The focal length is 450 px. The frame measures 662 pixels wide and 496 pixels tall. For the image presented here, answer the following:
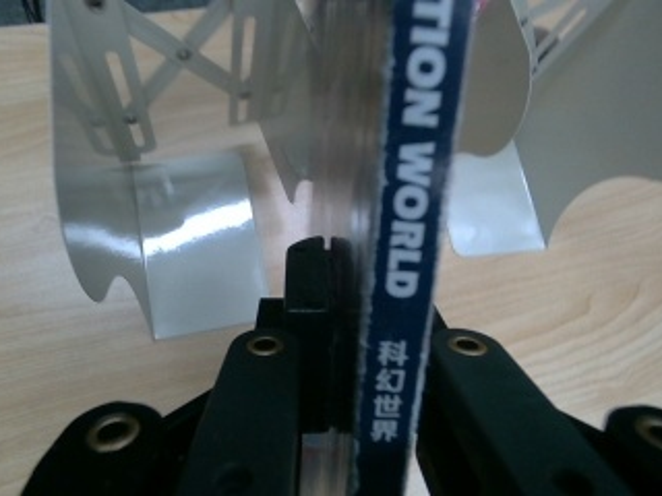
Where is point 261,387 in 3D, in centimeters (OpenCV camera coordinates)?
(-1.0, 2.0, 6.4)

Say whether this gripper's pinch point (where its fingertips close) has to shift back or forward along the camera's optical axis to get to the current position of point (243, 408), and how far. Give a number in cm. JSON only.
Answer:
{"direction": "back", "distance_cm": 5.5}

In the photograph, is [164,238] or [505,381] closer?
[505,381]

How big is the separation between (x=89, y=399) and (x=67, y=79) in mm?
199

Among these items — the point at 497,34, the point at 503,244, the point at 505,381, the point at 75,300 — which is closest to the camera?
the point at 505,381

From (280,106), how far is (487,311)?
222 mm

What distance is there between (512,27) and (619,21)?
112 millimetres

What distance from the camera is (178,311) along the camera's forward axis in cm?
30.7

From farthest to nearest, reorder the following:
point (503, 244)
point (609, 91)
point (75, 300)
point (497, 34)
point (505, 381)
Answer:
point (503, 244) → point (609, 91) → point (75, 300) → point (497, 34) → point (505, 381)

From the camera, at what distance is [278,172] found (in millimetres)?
357

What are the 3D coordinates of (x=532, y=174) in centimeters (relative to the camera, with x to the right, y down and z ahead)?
(17.3, -6.3, 40.2)

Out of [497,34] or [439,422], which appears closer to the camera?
[439,422]

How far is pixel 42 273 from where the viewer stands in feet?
0.965

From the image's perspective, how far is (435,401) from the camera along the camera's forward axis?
0.071 m

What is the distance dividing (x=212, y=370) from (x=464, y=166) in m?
0.269

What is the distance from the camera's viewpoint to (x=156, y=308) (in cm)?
30.3

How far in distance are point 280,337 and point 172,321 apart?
0.823ft

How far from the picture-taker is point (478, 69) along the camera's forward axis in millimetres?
289

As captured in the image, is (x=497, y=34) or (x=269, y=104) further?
(x=269, y=104)

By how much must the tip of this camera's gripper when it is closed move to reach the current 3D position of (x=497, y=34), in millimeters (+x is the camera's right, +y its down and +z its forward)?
(96, -132, 155)

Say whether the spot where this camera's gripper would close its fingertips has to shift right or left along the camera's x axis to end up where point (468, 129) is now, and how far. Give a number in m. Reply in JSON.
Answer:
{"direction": "right", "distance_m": 0.090}

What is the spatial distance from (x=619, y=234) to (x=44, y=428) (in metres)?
0.476

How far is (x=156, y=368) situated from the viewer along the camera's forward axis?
0.961ft

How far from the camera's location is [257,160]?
35.9 centimetres

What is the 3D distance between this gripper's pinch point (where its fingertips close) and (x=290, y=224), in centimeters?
23.7

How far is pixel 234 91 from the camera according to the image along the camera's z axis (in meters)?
0.303

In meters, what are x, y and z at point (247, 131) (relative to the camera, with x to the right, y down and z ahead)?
(-0.069, -0.096, 0.364)
